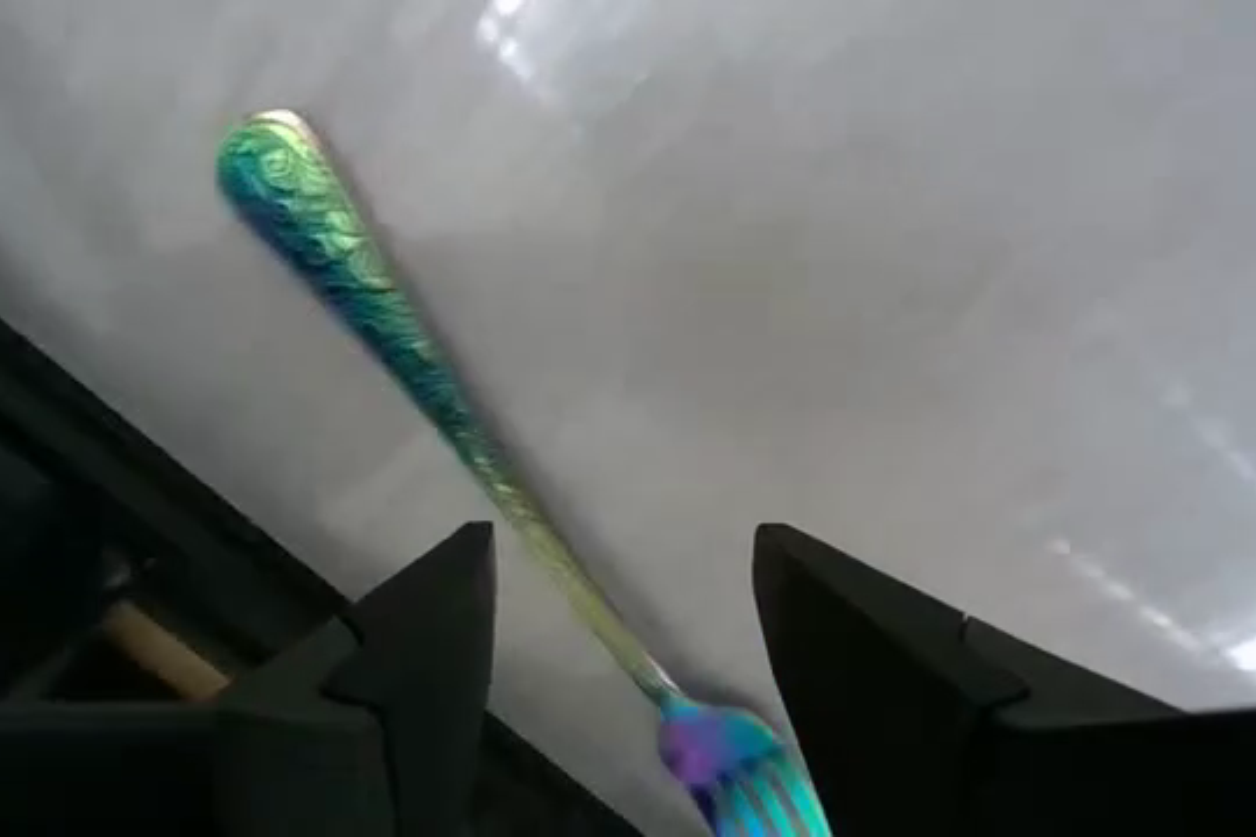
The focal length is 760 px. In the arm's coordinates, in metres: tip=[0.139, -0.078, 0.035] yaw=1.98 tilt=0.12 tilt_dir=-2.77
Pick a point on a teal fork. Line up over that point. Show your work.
Teal fork: pixel (415, 382)
Going straight down, the gripper lands at: (603, 460)
Error right in the picture ~ -0.039 m
Error up in the picture ~ 0.017 m
Picture right, in the arm's axes = (cos(yaw), sin(yaw)) = (cos(1.98), sin(1.98)) = (-0.398, 0.917)
Picture up, in the arm's axes = (-sin(yaw), cos(yaw)) = (-0.917, -0.398)
Move = error right * picture right + error up * picture up = -0.039 * (-0.398, 0.917) + 0.017 * (-0.917, -0.398) = (0.000, -0.043) m
Goal = tip + move = (0.139, -0.078) + (0.000, -0.043) = (0.139, -0.121) m
Distance to move = sqrt(0.000**2 + (-0.043)**2) = 0.043 m
Lined up already (within 0.02 m)? 0.043 >= 0.02, so no
